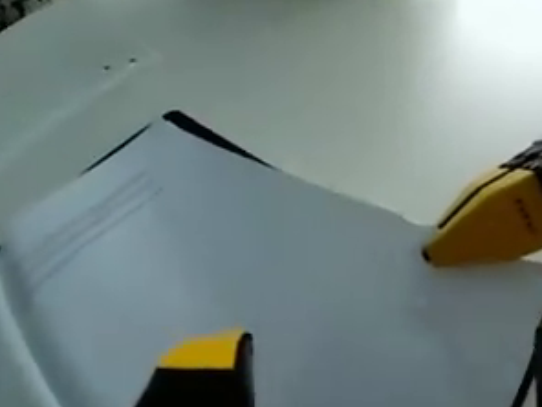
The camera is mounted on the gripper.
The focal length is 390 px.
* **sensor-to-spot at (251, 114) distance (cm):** 31.0
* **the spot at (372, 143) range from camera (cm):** 26.7
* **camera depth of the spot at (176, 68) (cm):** 38.4
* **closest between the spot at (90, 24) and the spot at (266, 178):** spot at (266, 178)
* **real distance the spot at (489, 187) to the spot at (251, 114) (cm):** 22.5
